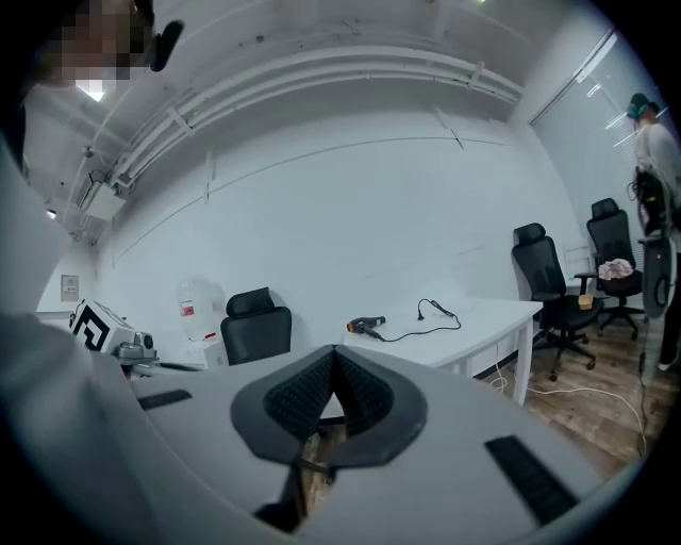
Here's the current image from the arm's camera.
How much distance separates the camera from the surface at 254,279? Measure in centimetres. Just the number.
110
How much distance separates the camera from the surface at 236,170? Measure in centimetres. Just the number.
122
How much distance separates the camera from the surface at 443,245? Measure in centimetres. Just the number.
105
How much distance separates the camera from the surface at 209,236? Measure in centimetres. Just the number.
117
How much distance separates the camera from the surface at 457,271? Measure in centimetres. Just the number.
102
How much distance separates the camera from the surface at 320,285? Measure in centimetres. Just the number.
107
